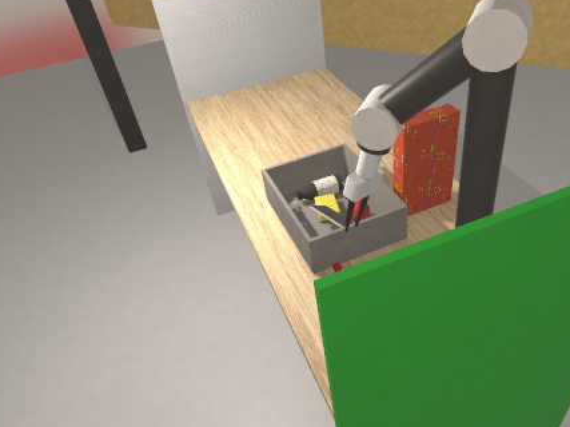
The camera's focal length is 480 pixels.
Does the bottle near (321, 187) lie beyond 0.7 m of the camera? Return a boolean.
True
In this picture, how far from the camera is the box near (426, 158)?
Around 1.34 m.
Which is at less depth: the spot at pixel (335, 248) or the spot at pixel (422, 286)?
The spot at pixel (422, 286) is in front.
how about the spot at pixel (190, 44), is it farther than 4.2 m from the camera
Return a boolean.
False
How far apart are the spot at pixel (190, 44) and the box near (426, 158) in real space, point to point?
approx 1.30 m
